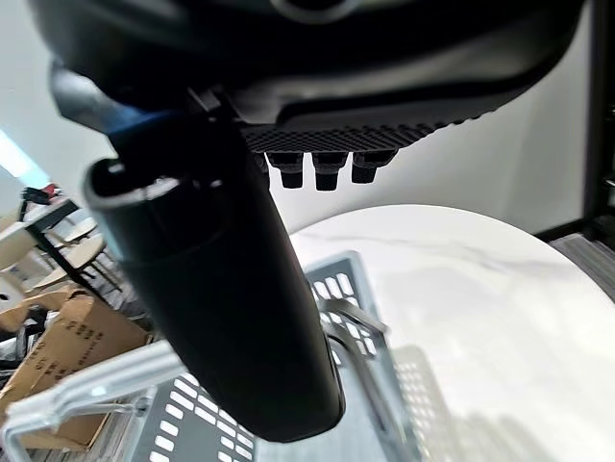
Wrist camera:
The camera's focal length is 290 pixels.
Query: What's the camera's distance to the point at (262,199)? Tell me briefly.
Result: About 0.062 metres.
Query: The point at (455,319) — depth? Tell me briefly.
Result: About 0.438 metres from the camera.
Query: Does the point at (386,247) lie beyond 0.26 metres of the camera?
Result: yes
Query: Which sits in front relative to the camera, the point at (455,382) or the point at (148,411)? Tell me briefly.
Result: The point at (148,411), it seems.
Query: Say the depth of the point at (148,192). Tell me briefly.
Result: About 0.048 metres.
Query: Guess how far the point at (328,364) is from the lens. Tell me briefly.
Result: 0.085 metres or so.
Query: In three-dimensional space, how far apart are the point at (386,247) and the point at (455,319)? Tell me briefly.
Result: Close to 0.220 metres.
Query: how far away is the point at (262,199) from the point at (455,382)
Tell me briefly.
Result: 0.418 metres
